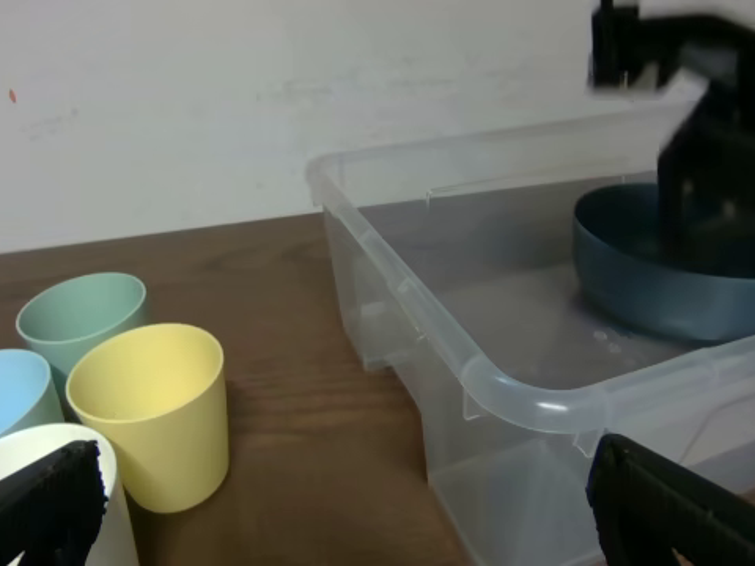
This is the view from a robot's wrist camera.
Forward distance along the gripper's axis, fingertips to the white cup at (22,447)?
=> about 9.9 centimetres
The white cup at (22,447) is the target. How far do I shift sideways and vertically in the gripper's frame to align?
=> 13.9 centimetres left / 9.2 centimetres down
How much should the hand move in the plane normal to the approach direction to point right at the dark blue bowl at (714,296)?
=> 23.5 centimetres right / 7.2 centimetres down
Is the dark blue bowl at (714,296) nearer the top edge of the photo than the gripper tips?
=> yes
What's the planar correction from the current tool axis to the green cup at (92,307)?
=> 16.5 centimetres left / 9.3 centimetres down
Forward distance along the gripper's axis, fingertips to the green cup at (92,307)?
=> about 23.1 centimetres
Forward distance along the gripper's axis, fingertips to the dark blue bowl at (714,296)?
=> about 20.8 centimetres
